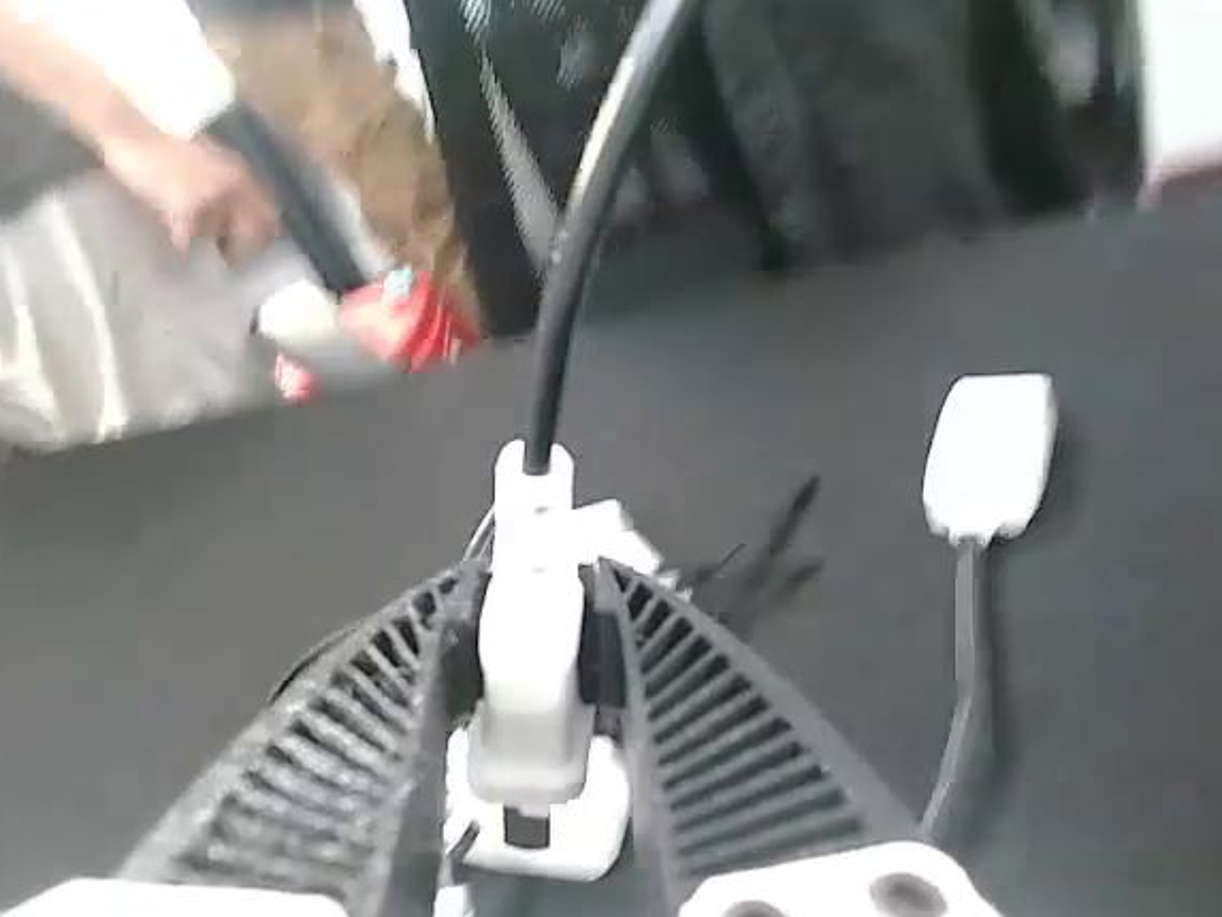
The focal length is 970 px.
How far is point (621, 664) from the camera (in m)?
0.111
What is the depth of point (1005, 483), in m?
0.295
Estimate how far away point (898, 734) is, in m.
0.256
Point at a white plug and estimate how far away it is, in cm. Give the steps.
Location: (997, 421)
Edges: (930, 445), (1047, 468)
Apparent span = sqrt((1047 - 930)^2 + (468 - 445)^2) = 119 px
Physical span ≈ 3.6 cm
Depth = focal length * physical span / apparent span = 970 * 3.6 / 119 = 29.3 cm
